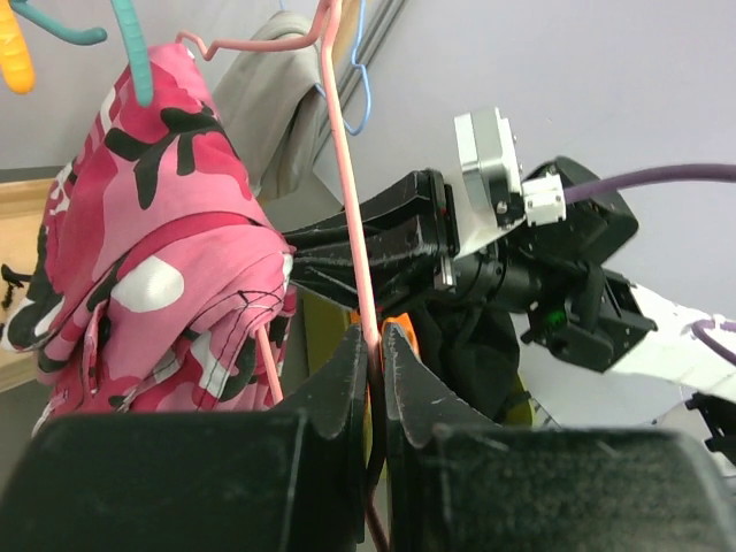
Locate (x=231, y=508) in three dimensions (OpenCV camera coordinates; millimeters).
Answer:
(-10, 16, 30)

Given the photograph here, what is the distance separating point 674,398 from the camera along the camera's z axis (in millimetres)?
747

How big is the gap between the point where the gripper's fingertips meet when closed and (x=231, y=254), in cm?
12.1

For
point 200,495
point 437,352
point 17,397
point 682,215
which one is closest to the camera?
point 200,495

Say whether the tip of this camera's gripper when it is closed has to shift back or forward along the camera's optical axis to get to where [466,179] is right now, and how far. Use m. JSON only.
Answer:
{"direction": "forward", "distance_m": 0.073}

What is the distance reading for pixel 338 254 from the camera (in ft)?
0.940

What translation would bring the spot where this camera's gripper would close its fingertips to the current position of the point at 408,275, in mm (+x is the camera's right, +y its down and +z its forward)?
(20, -20, 125)

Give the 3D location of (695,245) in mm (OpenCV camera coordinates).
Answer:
(492, -48, 680)

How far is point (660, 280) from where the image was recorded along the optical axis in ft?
2.362

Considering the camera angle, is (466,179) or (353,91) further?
(353,91)

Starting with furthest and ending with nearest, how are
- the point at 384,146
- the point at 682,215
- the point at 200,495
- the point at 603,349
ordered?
the point at 384,146, the point at 682,215, the point at 603,349, the point at 200,495

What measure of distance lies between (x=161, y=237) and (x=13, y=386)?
363 mm

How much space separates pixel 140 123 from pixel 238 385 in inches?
7.22

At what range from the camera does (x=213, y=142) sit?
28.2 cm

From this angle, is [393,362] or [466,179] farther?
[466,179]

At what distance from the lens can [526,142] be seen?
0.784m

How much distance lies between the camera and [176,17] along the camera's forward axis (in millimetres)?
608

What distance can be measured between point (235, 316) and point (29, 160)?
613mm

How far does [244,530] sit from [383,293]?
265 mm

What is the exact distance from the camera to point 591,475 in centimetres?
3.1

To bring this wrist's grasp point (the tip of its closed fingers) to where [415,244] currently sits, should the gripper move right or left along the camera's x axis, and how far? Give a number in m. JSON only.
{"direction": "right", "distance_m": 0.023}

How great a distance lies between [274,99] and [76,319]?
1.077ft

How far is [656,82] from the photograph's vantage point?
0.652 metres

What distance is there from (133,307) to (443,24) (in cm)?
79.4

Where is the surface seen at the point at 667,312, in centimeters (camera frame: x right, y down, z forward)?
(23.9, 2.9, 36.1)

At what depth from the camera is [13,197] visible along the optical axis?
0.555m

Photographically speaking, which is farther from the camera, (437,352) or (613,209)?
(437,352)
